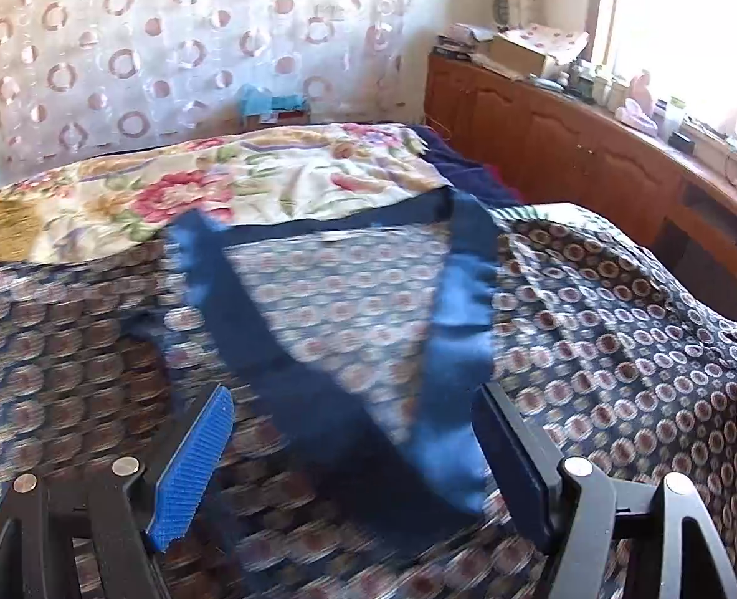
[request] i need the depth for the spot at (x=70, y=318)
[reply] The spot at (x=70, y=318) is at a depth of 15.9 cm.
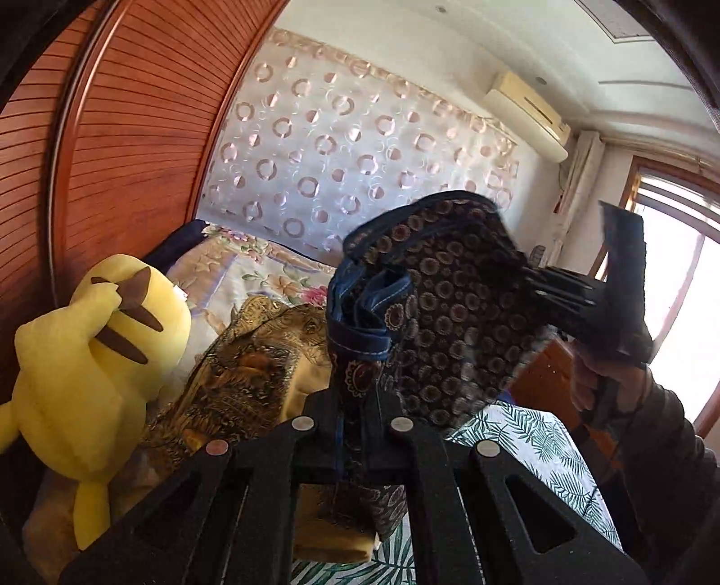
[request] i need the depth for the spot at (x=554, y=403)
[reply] The spot at (x=554, y=403) is at a depth of 116.4 cm.
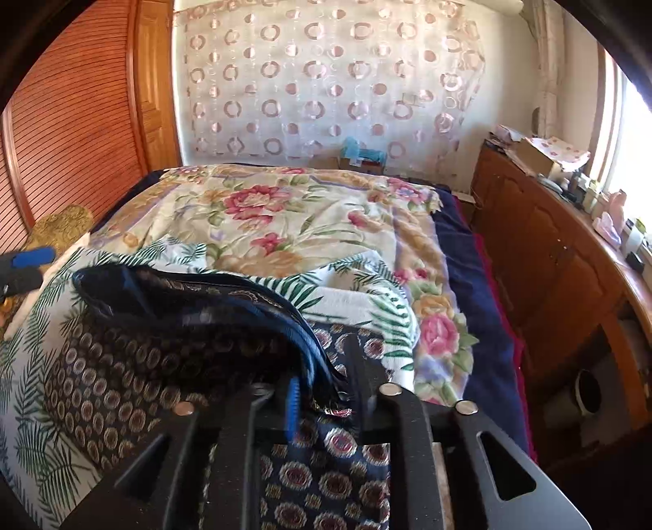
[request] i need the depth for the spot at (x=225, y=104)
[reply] The spot at (x=225, y=104) is at a depth of 146.7 cm.
